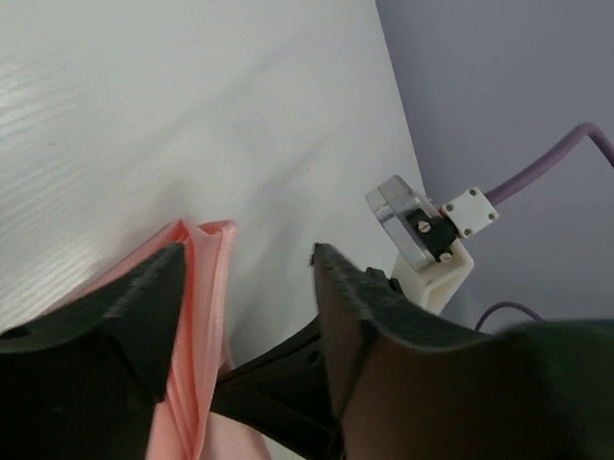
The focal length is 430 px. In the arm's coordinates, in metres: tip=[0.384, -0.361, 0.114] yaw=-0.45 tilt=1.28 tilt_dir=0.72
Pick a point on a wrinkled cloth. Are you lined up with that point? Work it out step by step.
Wrinkled cloth: pixel (188, 433)
Spot straight below the gripper: (89, 260)
Offset right in the picture ≈ 0.067 m
Offset up in the picture ≈ -0.095 m
Picture right, in the arm's axes = (cos(yaw), sin(yaw)) = (cos(-0.45), sin(-0.45)) = (0.900, -0.435)
Picture up, in the arm's axes = (-sin(yaw), cos(yaw)) = (0.435, 0.900)
Move = offset right × picture right + offset up × picture up = 0.067 × (0.900, -0.435) + (-0.095) × (0.435, 0.900) = (0.019, -0.115) m
Goal = tip + move = (0.384, -0.361) + (0.019, -0.115) = (0.403, -0.476) m
Distance to move = √(0.019² + (-0.115)²) = 0.117 m
Lined up (within 0.02 m)? 0.117 ≥ 0.02, so no
